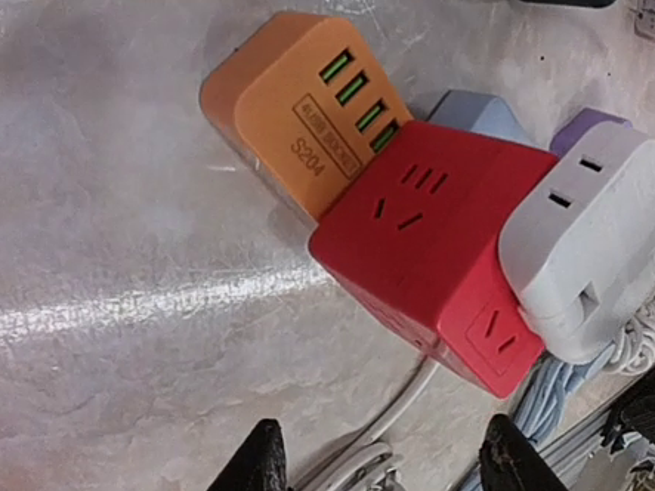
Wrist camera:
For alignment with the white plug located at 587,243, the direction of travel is right.
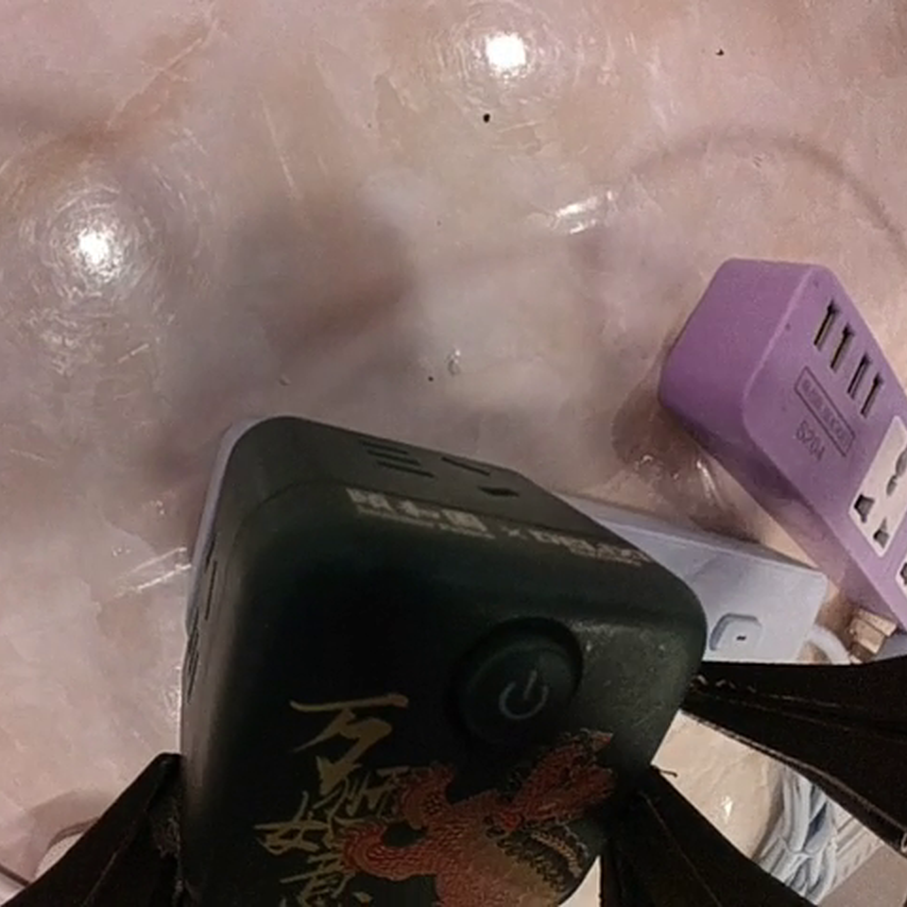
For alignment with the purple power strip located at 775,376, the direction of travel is right.
